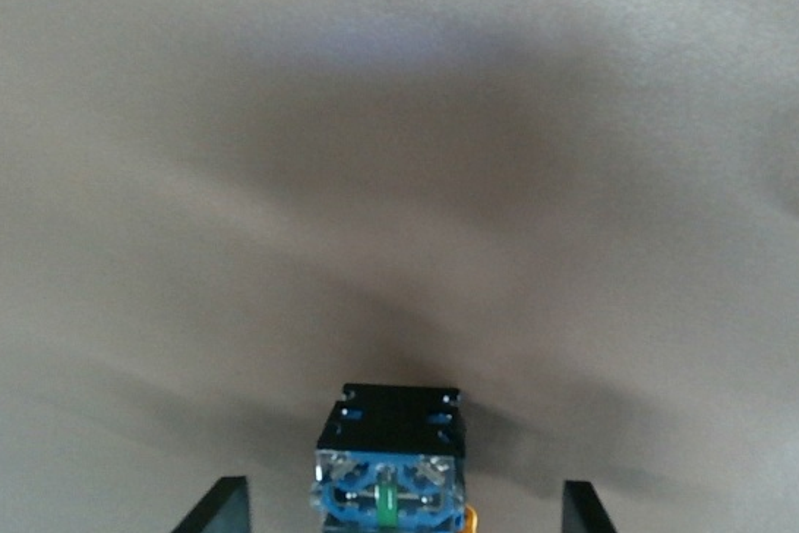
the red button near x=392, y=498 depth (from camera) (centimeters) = 13.7
